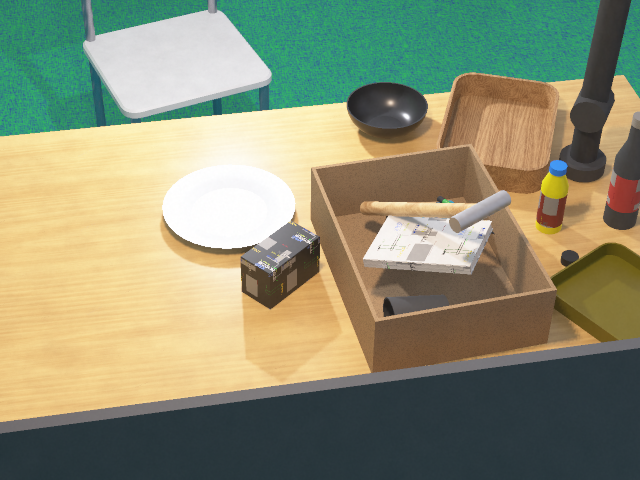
How far apart are the box seen at (x=280, y=264) and pixel (x=495, y=343) in real space, point to point? Measure in m. Round it.
0.4 metres.

Is it the book seen at (x=427, y=245) or the bin seen at (x=503, y=127) that's closer to the camera?
The book.

What's the camera depth reading for the plate seen at (x=228, y=206)? Measure in m. Round it.
2.3 metres.

Can you tell how far the box seen at (x=280, y=264) is from the camera? Measure in m. Round it.
2.1 metres.

Report the depth value at pixel (x=271, y=273). Measure in m. Round it.
2.1 metres.

